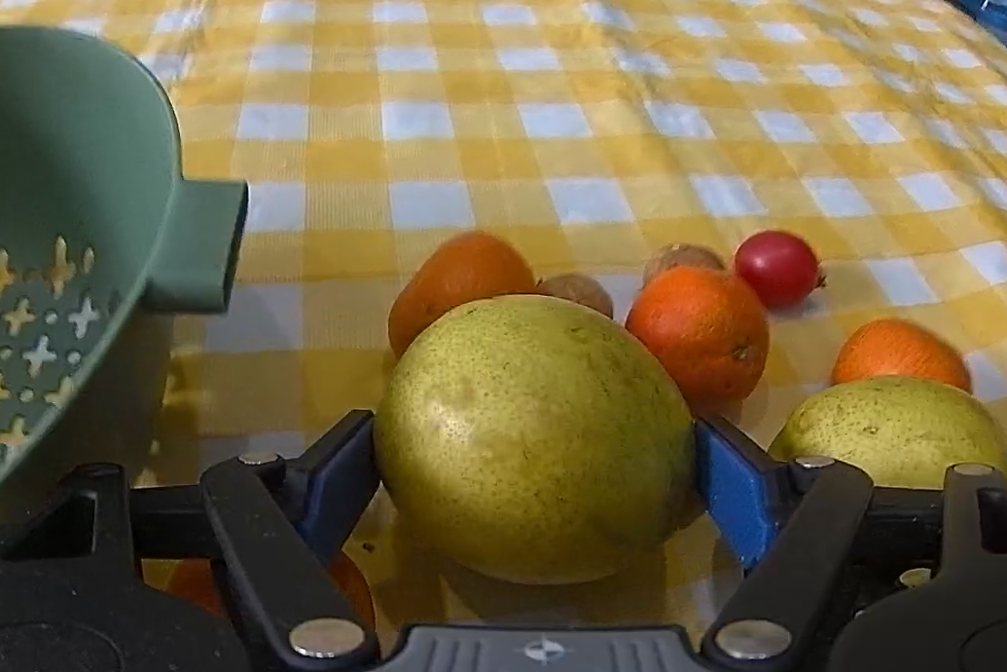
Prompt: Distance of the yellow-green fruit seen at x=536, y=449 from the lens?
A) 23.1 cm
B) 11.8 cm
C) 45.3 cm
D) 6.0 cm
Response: B) 11.8 cm

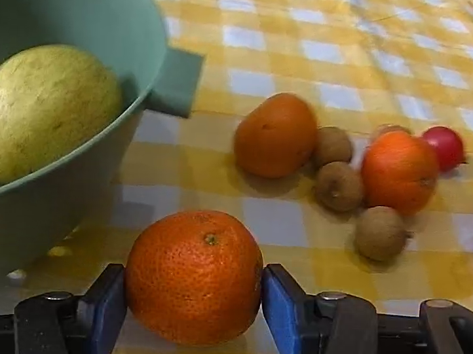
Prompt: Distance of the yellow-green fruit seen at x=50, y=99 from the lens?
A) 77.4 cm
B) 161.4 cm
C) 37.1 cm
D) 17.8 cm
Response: D) 17.8 cm

